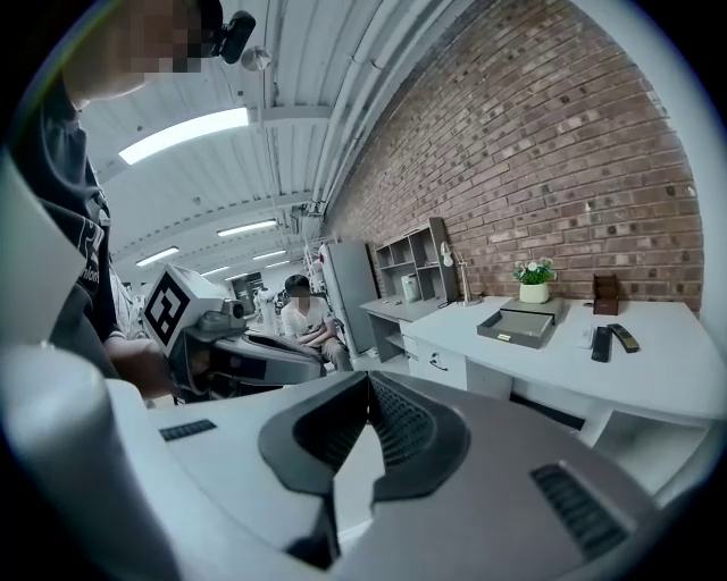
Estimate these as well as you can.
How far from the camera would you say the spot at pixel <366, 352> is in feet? around 7.4ft
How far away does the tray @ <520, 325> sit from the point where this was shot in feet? around 1.7ft
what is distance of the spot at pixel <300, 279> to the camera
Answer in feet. around 4.3ft
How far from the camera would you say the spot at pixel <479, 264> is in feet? around 3.2ft
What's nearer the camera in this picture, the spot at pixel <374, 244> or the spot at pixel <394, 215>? the spot at pixel <394, 215>
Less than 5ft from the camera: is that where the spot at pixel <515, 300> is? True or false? true
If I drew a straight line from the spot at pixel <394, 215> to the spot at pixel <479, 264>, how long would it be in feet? around 3.2ft
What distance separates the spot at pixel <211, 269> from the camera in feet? around 11.8ft
